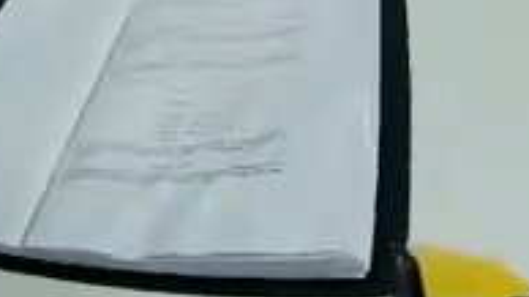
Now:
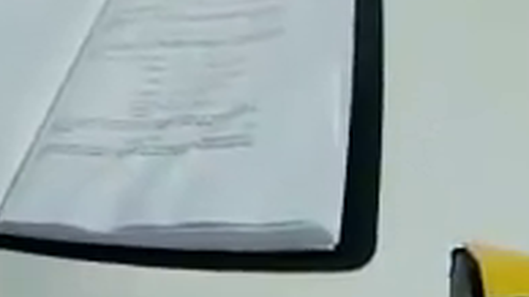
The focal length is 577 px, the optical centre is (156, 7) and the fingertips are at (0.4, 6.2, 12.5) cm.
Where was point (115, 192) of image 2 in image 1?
[144, 219]
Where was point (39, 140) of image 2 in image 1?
[63, 164]
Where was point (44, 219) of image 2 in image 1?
[71, 245]
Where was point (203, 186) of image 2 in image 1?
[234, 214]
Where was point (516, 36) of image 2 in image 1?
out of view
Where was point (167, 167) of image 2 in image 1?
[197, 194]
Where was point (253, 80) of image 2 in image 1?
[281, 104]
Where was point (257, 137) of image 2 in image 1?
[288, 164]
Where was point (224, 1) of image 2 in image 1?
[248, 21]
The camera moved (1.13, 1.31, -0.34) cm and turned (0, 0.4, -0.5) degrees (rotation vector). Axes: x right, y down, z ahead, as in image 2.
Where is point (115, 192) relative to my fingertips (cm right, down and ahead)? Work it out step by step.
Match in image 1: (144, 219)
Lens distortion: too large to triangulate
Depth by eye ≈ 27.5 cm
Right of the camera ≈ -2.0 cm
Down from the camera ≈ 9.2 cm
Offset = (right, down, depth) - fingertips = (-2.0, 9.2, 27.5) - (0.4, 6.2, 12.5) = (-2.4, 3.0, 15.0) cm
Between the fingers? no
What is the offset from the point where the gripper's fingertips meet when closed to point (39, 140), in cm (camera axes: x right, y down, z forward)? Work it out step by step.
Match in image 1: (63, 164)
Lens distortion: too large to triangulate
Depth by eye ≈ 33.5 cm
Right of the camera ≈ -7.0 cm
Down from the camera ≈ 8.0 cm
Offset = (right, down, depth) - fingertips = (-7.0, 8.0, 33.5) - (0.4, 6.2, 12.5) = (-7.4, 1.8, 21.0) cm
Between the fingers? no
